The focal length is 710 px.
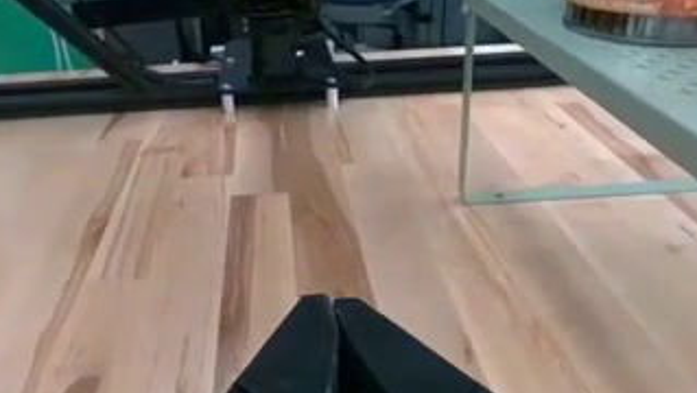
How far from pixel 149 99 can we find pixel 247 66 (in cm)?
11.3

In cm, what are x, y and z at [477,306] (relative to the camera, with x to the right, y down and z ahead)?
(7.0, 6.1, 40.0)

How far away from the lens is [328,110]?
0.707 meters

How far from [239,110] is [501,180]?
28.7 centimetres

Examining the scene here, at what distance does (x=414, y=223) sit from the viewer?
0.489 meters

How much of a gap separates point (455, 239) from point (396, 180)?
0.102m

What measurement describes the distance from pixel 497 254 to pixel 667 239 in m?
0.110

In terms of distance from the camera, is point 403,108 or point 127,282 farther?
point 403,108

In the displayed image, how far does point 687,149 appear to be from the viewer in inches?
8.56

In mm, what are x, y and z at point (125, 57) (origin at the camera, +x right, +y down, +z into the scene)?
(-230, -143, 710)

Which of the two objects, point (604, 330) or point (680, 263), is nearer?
point (604, 330)

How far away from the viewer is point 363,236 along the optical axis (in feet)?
1.554

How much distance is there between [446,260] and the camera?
1.465 feet

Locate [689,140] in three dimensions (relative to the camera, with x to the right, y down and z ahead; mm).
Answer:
(98, -16, 216)

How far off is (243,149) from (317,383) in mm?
556

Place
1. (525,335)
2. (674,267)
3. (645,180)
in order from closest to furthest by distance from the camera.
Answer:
(525,335) → (674,267) → (645,180)

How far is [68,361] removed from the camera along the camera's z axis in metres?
0.353

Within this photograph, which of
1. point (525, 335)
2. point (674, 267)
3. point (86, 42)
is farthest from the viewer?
point (86, 42)

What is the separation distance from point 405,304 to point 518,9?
0.557 feet

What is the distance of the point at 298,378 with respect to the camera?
7.6 cm

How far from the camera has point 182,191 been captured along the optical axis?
0.541m

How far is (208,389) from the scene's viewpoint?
0.335 m

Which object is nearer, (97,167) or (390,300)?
(390,300)
